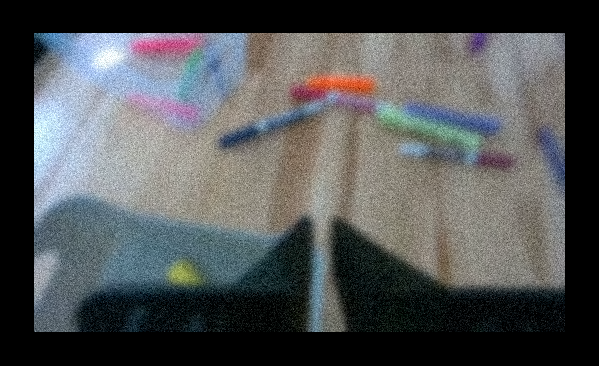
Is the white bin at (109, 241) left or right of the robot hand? left
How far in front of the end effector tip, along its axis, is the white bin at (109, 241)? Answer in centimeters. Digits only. 11.8
